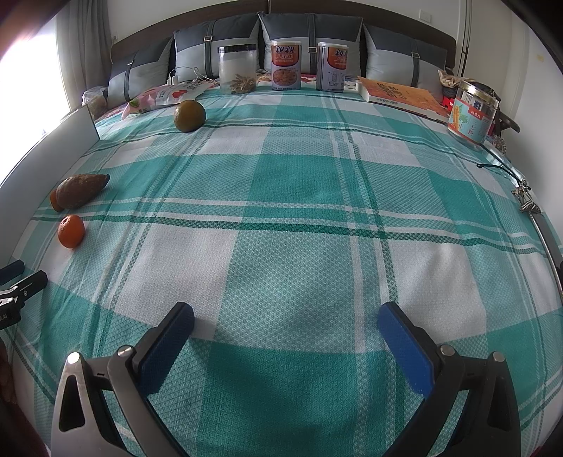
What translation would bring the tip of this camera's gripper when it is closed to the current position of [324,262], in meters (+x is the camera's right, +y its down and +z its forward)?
(0.023, -0.024, 0.001)

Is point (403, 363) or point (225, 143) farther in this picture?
point (225, 143)

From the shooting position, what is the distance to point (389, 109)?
0.330 meters

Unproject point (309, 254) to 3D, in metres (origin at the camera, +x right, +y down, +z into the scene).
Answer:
(0.015, 0.007, 0.133)

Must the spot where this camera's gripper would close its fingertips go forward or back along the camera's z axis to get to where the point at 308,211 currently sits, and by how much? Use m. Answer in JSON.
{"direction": "forward", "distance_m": 0.027}

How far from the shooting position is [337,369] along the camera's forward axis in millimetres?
91

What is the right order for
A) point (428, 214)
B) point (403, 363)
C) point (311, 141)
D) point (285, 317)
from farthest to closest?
point (311, 141) > point (428, 214) > point (285, 317) > point (403, 363)

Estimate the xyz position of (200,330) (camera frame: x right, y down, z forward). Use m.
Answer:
(-0.045, 0.047, 0.103)

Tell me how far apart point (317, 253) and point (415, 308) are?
0.070m

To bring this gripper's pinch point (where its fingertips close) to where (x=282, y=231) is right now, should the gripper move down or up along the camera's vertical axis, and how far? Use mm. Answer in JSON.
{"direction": "up", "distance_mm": 43}

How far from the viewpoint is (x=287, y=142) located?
0.220 m

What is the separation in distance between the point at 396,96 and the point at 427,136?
0.530 ft

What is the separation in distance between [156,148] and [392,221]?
289 millimetres

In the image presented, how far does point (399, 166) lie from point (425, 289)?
0.142 meters

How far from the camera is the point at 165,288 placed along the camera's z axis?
0.384 ft

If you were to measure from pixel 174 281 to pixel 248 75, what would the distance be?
1.512 feet

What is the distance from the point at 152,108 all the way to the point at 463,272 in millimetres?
610

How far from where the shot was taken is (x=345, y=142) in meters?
0.224

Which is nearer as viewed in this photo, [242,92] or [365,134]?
[365,134]

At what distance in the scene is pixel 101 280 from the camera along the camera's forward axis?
0.117 m

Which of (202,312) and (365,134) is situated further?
(365,134)

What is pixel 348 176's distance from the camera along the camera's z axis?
0.601 ft

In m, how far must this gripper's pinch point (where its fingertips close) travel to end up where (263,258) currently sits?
0.030

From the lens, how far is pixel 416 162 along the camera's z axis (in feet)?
0.673

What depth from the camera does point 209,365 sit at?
9.2 cm

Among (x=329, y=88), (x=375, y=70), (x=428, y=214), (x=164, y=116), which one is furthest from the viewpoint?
(x=375, y=70)

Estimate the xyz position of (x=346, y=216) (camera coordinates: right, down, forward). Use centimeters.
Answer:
(4.5, -1.9, 15.3)
